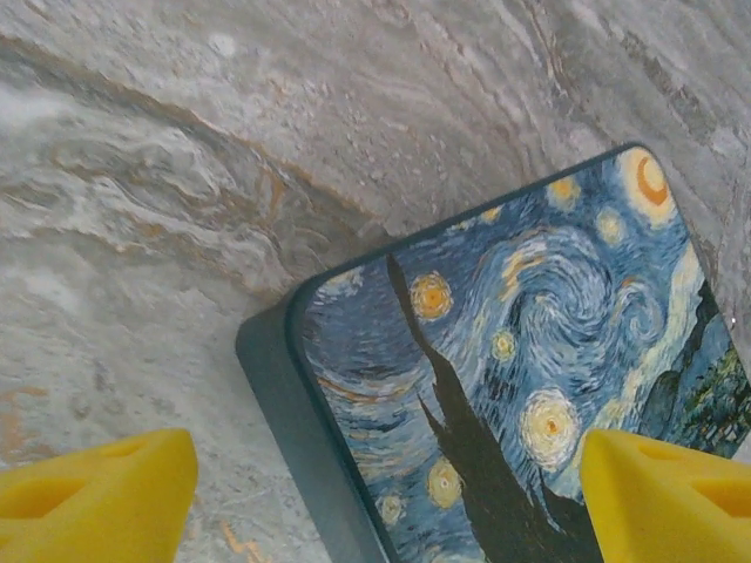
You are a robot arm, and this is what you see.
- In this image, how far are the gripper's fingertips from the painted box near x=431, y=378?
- 3.0 cm
